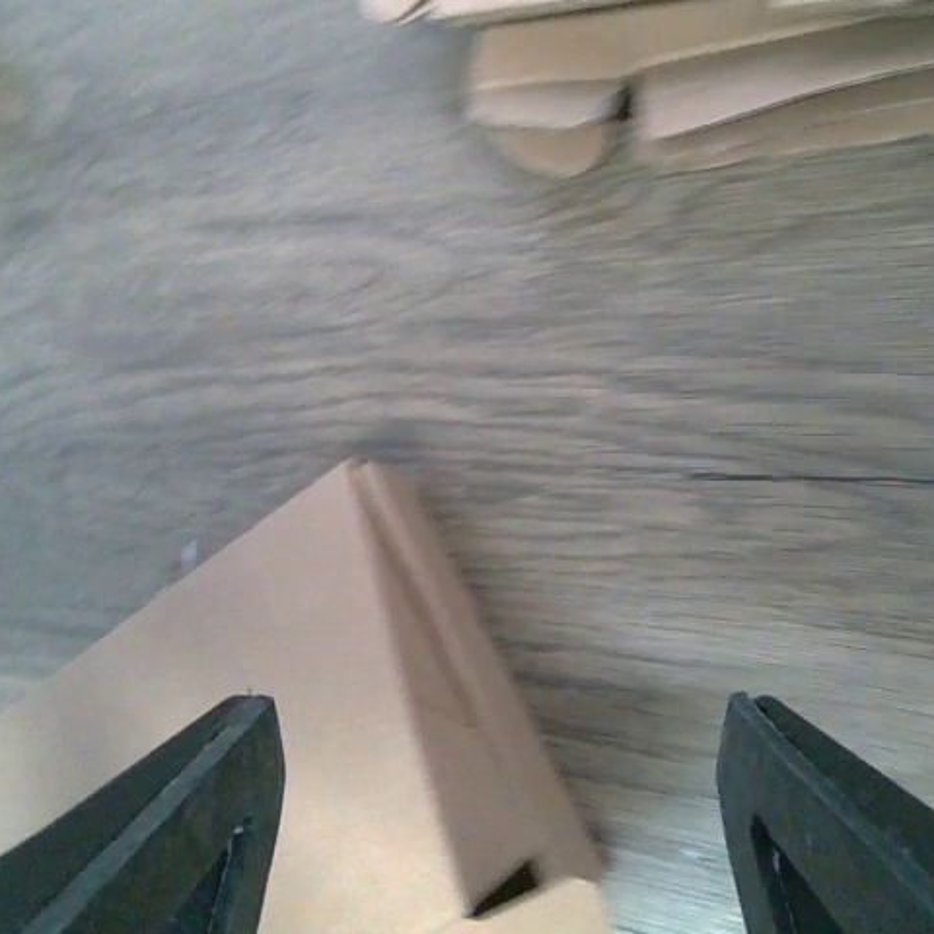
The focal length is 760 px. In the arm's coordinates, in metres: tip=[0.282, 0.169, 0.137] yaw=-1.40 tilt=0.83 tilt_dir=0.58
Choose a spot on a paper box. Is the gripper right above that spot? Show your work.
Paper box: pixel (425, 796)
Going straight down, the gripper lands at: (686, 722)
Offset right in the picture ≈ -0.045 m
Offset up in the picture ≈ -0.015 m
Picture right, in the arm's axes = (cos(yaw), sin(yaw)) = (cos(-1.40), sin(-1.40)) = (0.170, -0.985)
Picture up, in the arm's axes = (-sin(yaw), cos(yaw)) = (0.985, 0.170)
Move = offset right × picture right + offset up × picture up = -0.045 × (0.170, -0.985) + (-0.015) × (0.985, 0.170) = (-0.022, 0.042) m
New position = tip + move = (0.282, 0.169) + (-0.022, 0.042) = (0.260, 0.211) m
Length of the move = √((-0.022)² + 0.042²) = 0.047 m
Lined up (within 0.02 m)? 0.047 ≥ 0.02, so no
